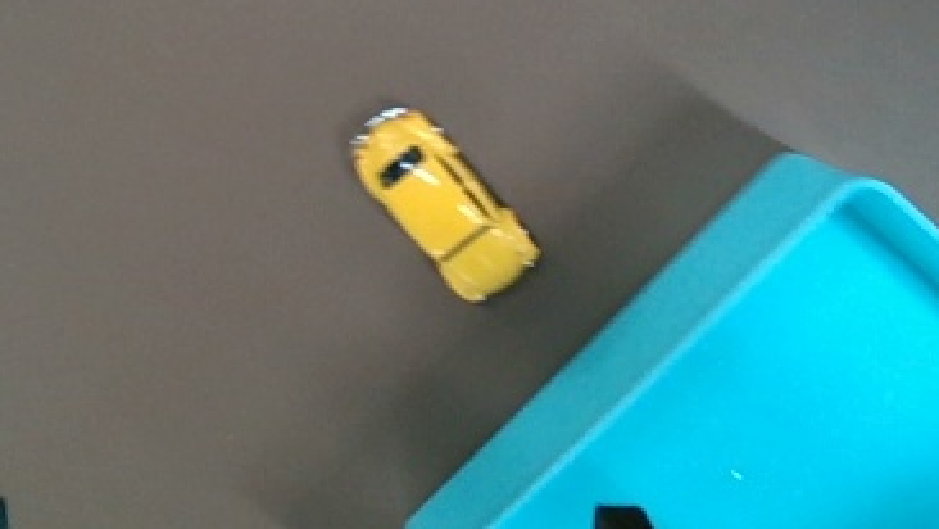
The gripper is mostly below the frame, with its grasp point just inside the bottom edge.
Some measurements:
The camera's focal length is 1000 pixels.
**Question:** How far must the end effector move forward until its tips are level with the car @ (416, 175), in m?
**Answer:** roughly 0.325 m

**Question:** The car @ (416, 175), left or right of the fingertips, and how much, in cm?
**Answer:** 3.4 cm to the right

